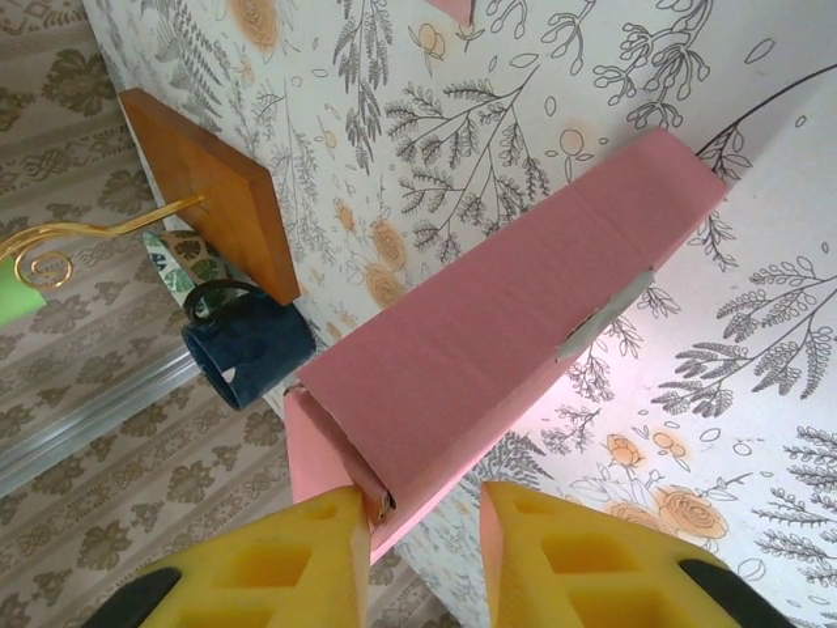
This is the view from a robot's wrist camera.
Operator: Answer false or true: in the wrist camera view, the gripper is to the left of the blue mug at (x=247, y=346).
Robot: false
Operator: If this image were projected onto a see-through screen, is the brown wooden board at (x=209, y=183) on the left or right for viewers on the projector's side?
Robot: left
Operator: Shifting the gripper to the camera's left: is that moving closer to the blue mug at (x=247, y=346)?
Robot: yes
